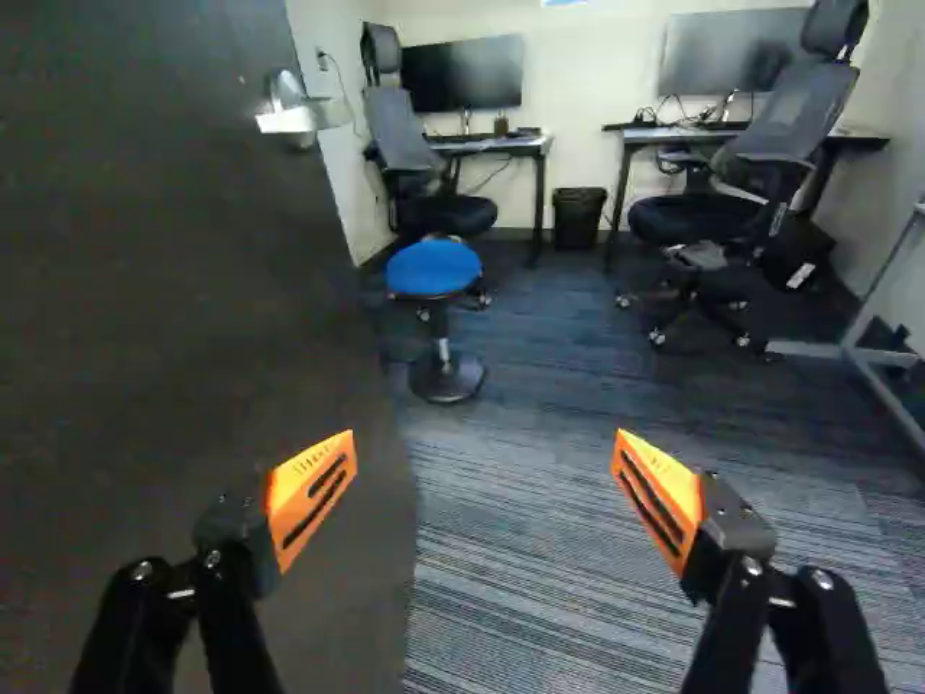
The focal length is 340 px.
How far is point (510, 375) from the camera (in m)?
1.531
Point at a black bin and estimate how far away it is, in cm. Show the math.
Pixel: (580, 206)
Edges: (555, 219), (599, 219)
Apparent size = 599 − 555 = 44 px
Physical size ≈ 31.1 cm
Depth = focal length × physical size / apparent size = 340 × 31.1 / 44 = 240.3 cm
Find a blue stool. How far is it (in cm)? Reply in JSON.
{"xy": [428, 273], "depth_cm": 110.7}
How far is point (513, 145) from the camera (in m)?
2.018
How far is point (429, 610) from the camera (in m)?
0.848
